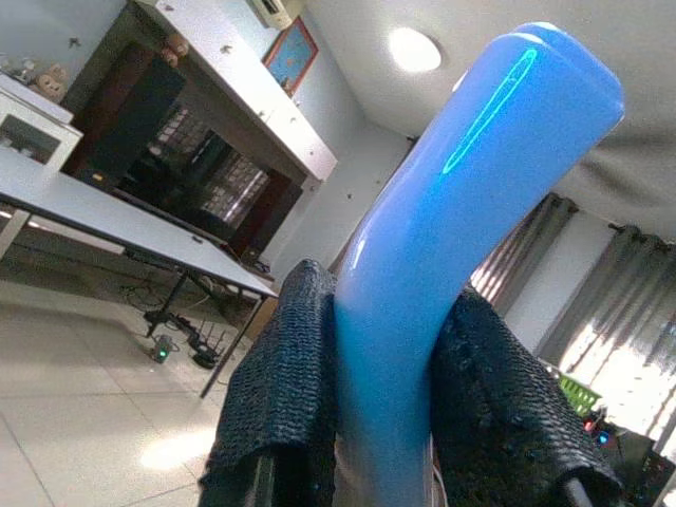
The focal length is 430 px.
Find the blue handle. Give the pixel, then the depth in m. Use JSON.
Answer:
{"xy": [465, 212], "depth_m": 0.072}

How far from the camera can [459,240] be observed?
7.3 cm

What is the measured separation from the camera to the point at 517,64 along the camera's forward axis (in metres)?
0.070

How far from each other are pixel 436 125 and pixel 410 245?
25 mm

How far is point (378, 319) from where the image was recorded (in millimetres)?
73

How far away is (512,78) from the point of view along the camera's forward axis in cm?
7.1

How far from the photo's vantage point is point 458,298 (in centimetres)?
7.9

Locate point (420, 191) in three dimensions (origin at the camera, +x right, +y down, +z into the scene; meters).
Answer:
(0.014, -0.009, 0.072)

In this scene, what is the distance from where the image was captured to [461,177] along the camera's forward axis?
0.232 ft

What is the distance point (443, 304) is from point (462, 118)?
0.032m

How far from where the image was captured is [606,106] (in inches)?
2.75

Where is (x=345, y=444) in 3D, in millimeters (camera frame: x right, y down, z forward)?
(1, 37, 80)

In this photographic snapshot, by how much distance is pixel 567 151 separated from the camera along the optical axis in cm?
7.3
